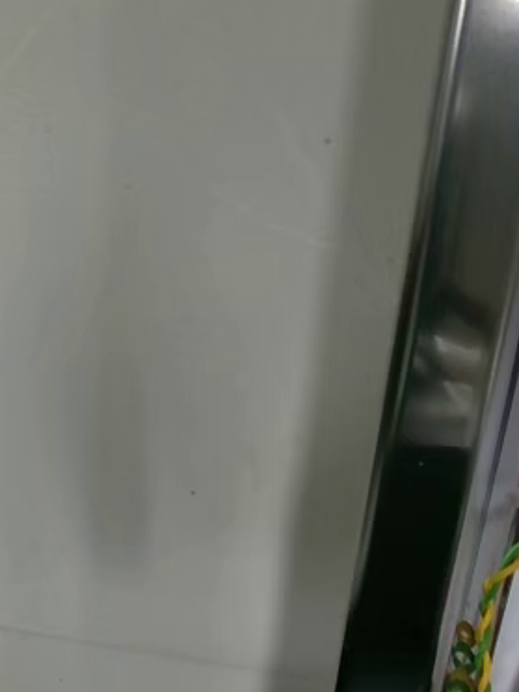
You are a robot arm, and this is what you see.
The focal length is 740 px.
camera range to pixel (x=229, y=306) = 0.111 metres
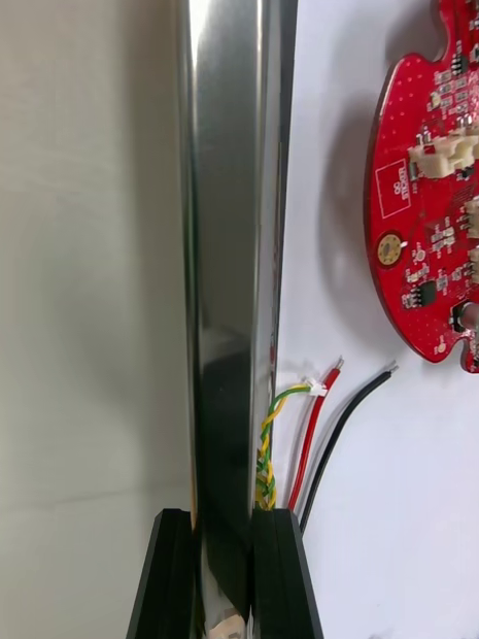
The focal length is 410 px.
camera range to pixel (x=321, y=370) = 0.125 metres
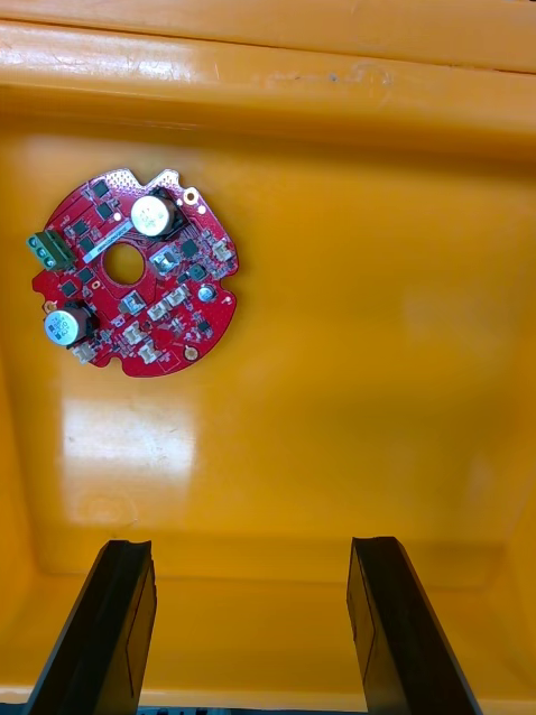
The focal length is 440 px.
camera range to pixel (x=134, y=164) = 0.185 metres
